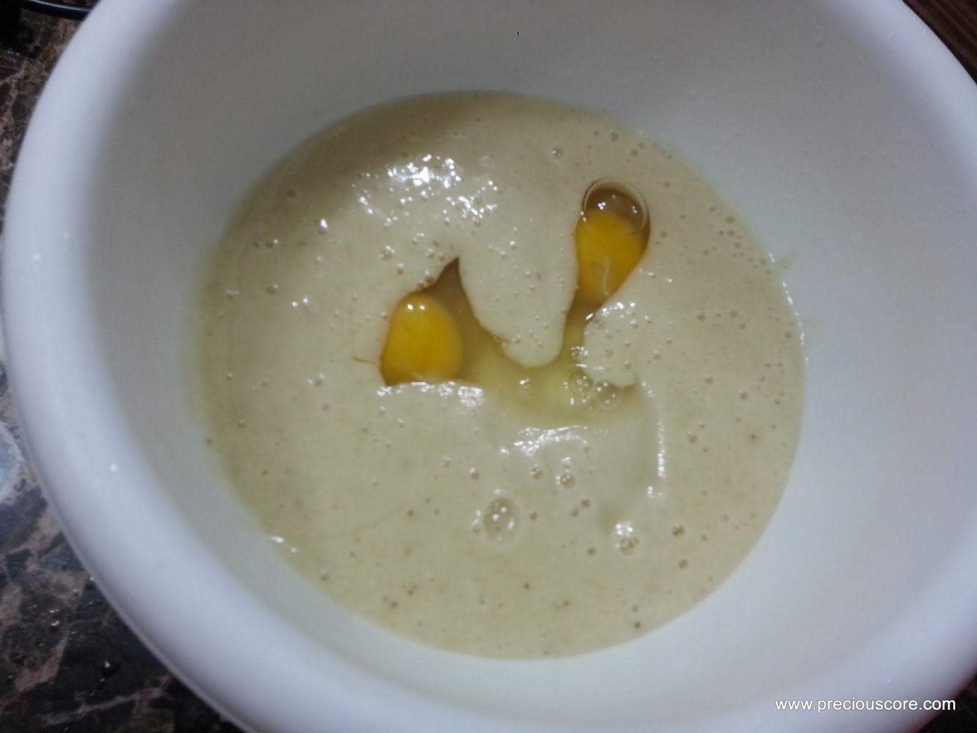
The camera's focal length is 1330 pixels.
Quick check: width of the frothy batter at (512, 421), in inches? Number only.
8.1
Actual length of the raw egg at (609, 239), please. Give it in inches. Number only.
1.8
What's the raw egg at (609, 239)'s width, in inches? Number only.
1.0
